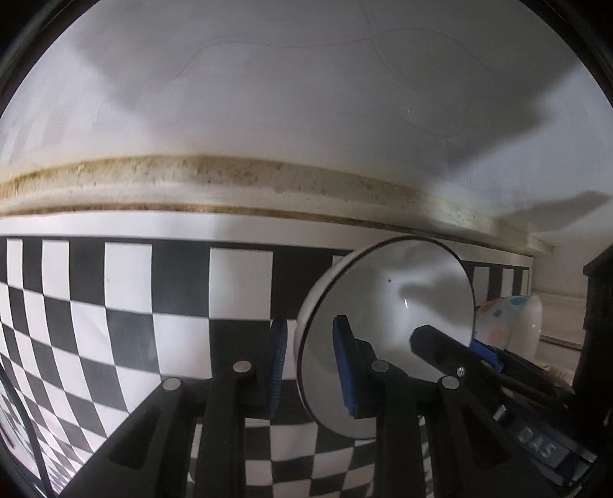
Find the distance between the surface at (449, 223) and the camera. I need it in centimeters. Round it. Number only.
15
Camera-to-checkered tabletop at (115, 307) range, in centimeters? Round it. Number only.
10
